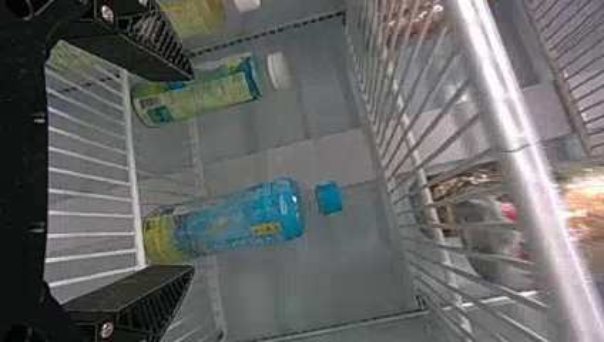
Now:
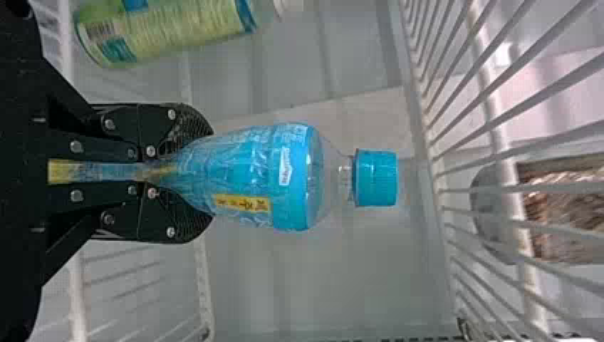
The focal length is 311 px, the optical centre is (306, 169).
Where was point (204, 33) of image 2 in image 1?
[225, 101]
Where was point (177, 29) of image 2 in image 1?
[206, 99]
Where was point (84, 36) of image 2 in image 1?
[138, 106]
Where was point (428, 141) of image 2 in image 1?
[382, 166]
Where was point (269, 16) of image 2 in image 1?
[269, 89]
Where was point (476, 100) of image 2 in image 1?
[401, 139]
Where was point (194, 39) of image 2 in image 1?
[218, 105]
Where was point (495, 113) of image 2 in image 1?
[410, 146]
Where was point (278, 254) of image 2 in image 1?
[276, 263]
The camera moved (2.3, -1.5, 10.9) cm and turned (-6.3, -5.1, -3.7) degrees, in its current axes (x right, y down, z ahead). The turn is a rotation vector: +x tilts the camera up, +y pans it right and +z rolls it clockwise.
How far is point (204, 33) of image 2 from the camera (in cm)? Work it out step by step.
Same point in image 1: (225, 101)
Lens distortion: small
Corrected for the turn = (225, 101) rotated by (6.3, 5.1, 3.7) degrees = (258, 61)
Disparity in x = 258 − 204 = 54 px
Pixels from centre = 258 − 306 = -48 px
Depth = (focal length × move right − pixels from centre × move ahead) ÷ disparity = (311 × 2.3 − (-48) × 10.9) ÷ 54 = (715.3 − (-523.2)) ÷ 54 = 1238.5 ÷ 54 = 22.9 cm
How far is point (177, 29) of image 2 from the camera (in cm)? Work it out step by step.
Same point in image 1: (206, 99)
Lens distortion: small
Corrected for the turn = (206, 99) rotated by (6.3, 5.1, 3.7) degrees = (239, 59)
Disparity in x = 239 − 177 = 62 px
Pixels from centre = 239 − 306 = -67 px
Depth = (focal length × move right − pixels from centre × move ahead) ÷ disparity = (311 × 2.3 − (-67) × 10.9) ÷ 62 = (715.3 − (-730.3)) ÷ 62 = 1445.6 ÷ 62 = 23.3 cm
